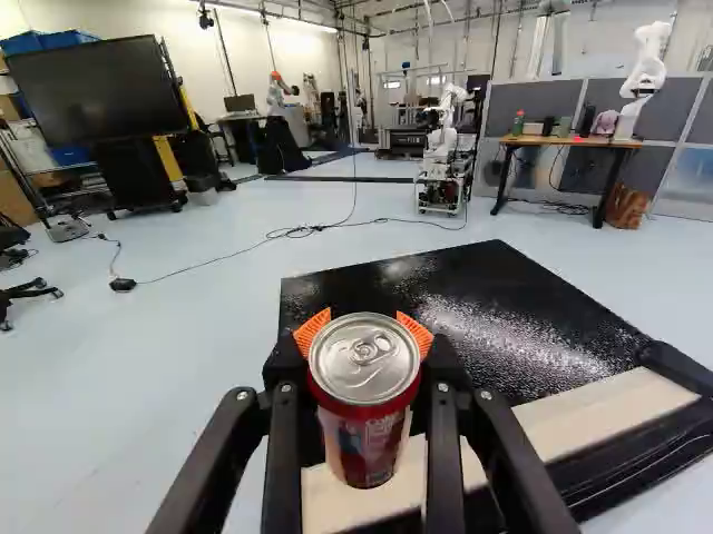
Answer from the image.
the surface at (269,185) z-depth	4.50 meters
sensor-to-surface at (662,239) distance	2.20 meters
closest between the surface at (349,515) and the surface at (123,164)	the surface at (349,515)
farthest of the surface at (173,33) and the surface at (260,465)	the surface at (173,33)
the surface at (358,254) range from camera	2.27 meters
